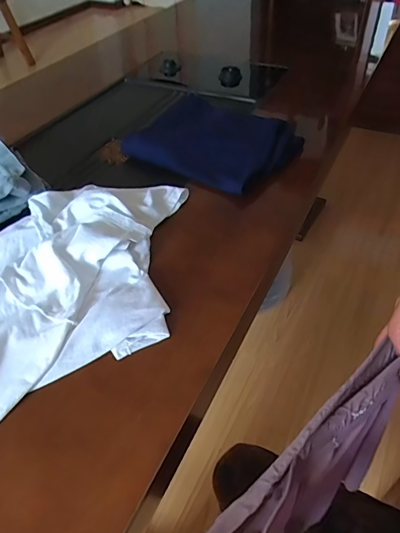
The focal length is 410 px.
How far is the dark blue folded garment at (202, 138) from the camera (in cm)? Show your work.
Endpoints: (122, 151), (303, 142)
True size ≈ 32.2 cm
Size in pixels = √((303 − 122)² + (151 − 142)²) = 181 px
Depth = focal length × true size / size in pixels = 410 × 32.2 / 181 = 72.9 cm
